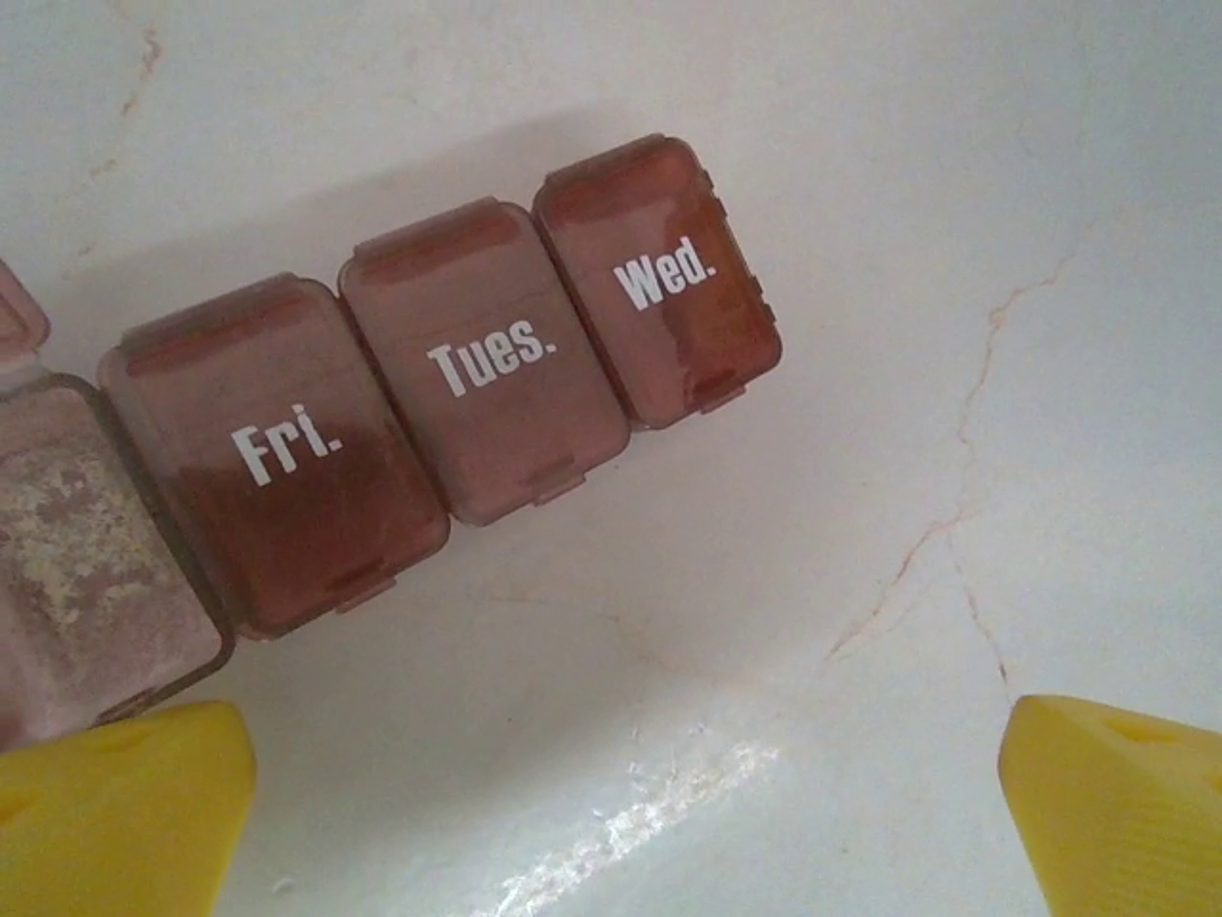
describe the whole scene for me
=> A row of translucent reddish-brown compartments with white day labels runs diagonally across a pale, marble-like surface with thin brownish veins. The readable lids say Fri., Tues. and Wed., and another compartment with a patchy, light-coloured lid is cut off at the left edge. Two yellow gripper fingers show at the bottom corners, and there's a bright glare patch between them.
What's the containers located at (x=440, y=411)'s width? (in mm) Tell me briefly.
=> The containers located at (x=440, y=411): about 28mm.
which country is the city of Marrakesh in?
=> Marrakesh is in Morocco.
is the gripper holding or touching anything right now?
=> Nothing held between the jaws
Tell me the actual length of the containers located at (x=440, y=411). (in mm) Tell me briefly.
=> Best guess, 41mm.
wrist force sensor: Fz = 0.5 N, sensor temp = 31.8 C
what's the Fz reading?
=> 0.5 N
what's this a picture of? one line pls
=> A wrist-camera view of reddish-brown day-labelled pill organizer compartments on a pale veined surface, with yellow gripper fingers at the bottom.
